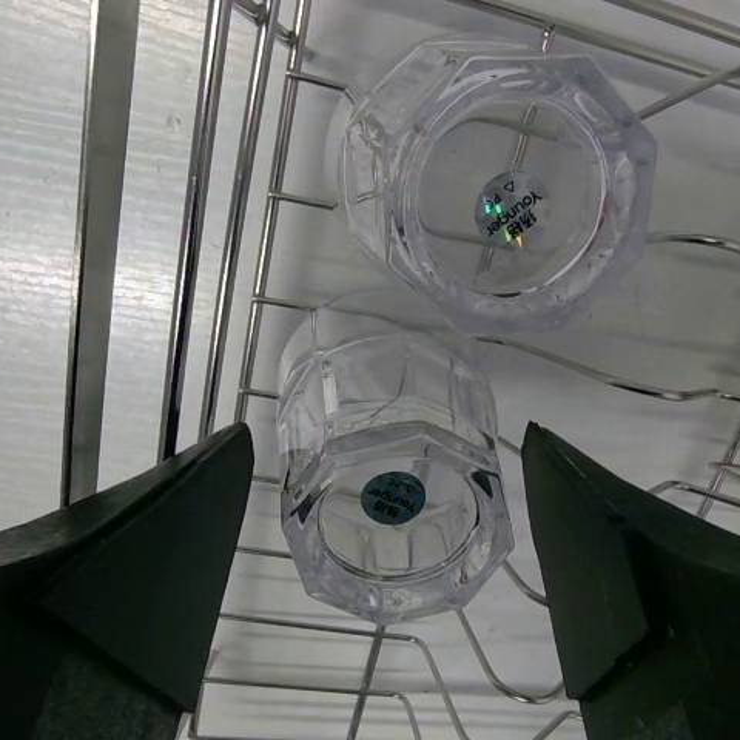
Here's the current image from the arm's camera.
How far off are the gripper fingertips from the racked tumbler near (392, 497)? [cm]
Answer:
3.0 cm
